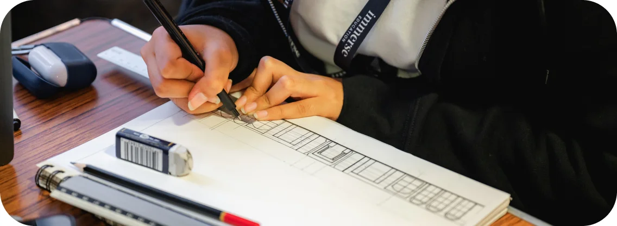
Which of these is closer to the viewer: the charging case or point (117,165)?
Point (117,165)
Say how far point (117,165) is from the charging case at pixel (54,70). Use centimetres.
Around 14 cm
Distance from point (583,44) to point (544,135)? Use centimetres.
Around 7 cm
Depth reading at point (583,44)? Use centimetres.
Around 60 cm
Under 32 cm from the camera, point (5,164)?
No
